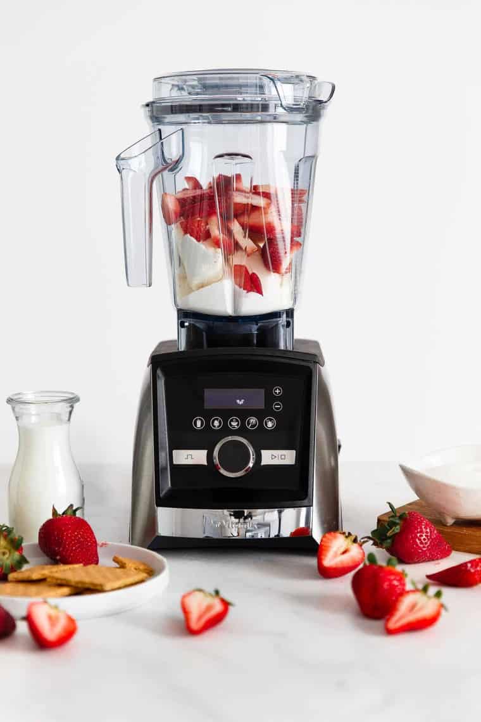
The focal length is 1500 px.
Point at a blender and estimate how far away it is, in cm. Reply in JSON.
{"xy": [231, 315], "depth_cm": 136.4}
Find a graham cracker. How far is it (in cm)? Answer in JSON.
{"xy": [99, 577], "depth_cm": 119.0}
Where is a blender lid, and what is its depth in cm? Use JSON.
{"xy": [243, 87], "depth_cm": 135.8}
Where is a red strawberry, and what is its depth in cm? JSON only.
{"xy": [410, 538], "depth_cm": 130.4}
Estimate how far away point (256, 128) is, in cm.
135.9
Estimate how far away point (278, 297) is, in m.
1.368
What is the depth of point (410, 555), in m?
1.309
